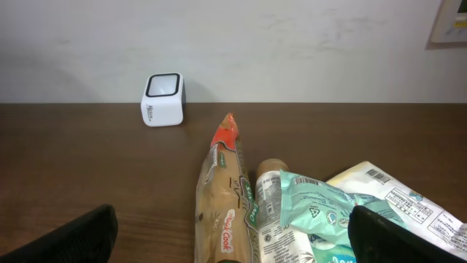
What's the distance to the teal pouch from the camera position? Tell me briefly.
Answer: 0.220 m from the camera.
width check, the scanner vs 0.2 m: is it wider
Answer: No.
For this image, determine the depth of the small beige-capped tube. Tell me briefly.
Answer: 0.281 m from the camera.
